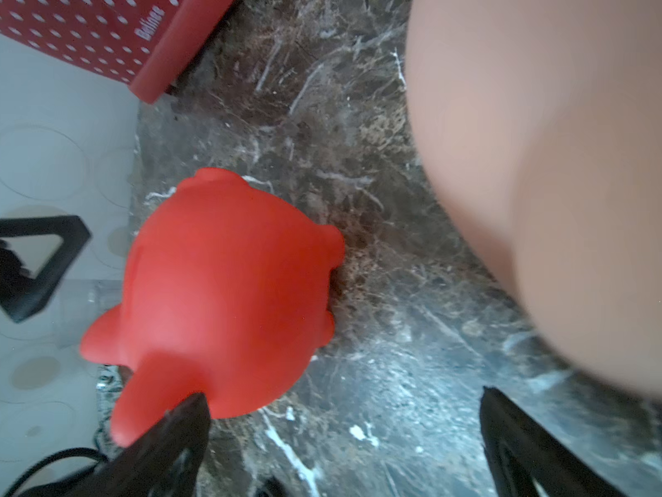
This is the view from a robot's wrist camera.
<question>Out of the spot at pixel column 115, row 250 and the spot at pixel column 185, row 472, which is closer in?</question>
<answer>the spot at pixel column 185, row 472</answer>
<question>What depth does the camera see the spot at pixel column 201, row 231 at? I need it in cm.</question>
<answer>around 11.9cm</answer>
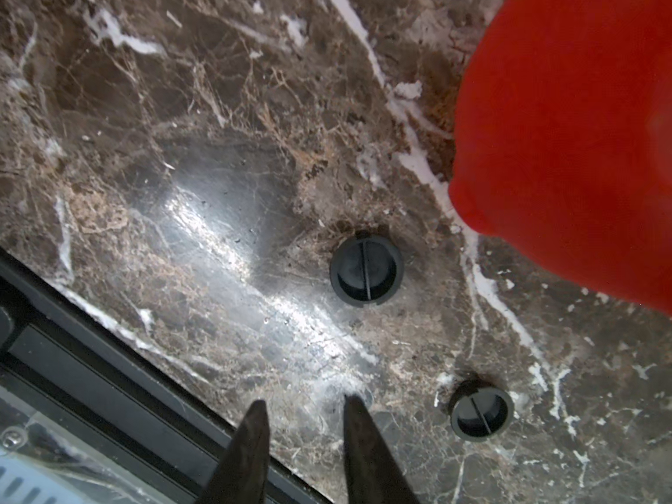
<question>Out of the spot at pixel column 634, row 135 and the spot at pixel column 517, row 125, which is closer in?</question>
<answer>the spot at pixel column 634, row 135</answer>
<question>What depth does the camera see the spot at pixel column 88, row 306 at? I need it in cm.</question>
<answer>around 13.6cm</answer>
